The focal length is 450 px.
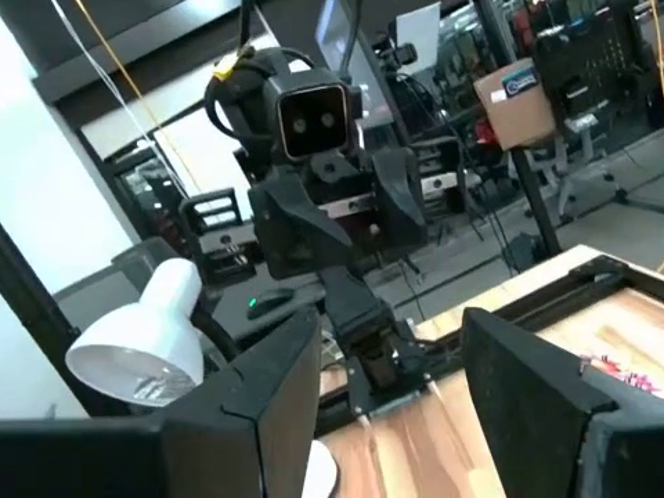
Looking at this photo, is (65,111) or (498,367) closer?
(498,367)

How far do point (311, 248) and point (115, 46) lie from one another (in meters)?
3.552

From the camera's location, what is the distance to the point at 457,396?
0.582 metres

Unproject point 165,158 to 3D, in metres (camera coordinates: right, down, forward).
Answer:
(-1.212, -0.663, 3.326)

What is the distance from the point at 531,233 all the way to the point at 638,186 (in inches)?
31.50

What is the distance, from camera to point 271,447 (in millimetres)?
63

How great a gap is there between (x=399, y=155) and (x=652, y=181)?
3.408 m

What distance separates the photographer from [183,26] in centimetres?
316.7

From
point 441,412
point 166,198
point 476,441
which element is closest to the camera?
point 476,441

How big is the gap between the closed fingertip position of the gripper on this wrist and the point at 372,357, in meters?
0.540

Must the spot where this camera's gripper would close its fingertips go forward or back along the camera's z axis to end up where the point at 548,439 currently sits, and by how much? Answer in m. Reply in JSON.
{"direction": "back", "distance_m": 0.042}

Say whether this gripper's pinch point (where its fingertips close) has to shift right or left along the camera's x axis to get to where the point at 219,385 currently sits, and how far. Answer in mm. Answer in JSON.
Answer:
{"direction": "left", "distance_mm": 33}

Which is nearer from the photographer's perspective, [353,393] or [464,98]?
[353,393]

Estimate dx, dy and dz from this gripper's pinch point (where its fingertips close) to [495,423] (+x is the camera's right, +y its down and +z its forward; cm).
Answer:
(1.5, 1.5, -2.4)

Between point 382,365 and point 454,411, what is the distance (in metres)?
0.117

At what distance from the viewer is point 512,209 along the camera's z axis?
353.1cm

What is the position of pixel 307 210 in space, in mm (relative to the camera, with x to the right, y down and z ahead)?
(-13, -21, 244)

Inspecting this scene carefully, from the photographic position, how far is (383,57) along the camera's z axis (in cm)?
126.0

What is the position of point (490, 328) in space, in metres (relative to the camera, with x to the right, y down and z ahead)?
(0.032, 0.016, 0.088)

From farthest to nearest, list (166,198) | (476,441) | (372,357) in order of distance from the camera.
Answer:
(166,198) > (372,357) > (476,441)

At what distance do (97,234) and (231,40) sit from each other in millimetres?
1697

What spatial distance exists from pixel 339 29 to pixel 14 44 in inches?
121.98

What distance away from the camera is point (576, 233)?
2.798 metres

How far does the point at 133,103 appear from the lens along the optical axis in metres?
3.254

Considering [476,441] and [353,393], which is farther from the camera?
[353,393]

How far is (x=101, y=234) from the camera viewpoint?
3.331 metres

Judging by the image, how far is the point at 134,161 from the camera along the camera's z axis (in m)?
3.439
